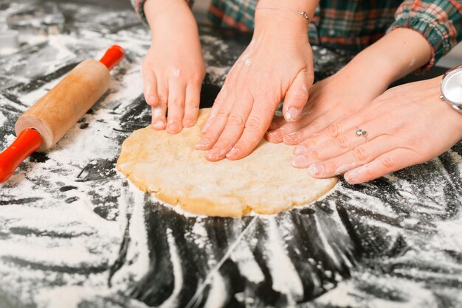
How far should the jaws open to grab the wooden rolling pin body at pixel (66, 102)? Looks like 4.8 cm.
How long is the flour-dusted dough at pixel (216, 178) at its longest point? Estimated 23.1 cm.
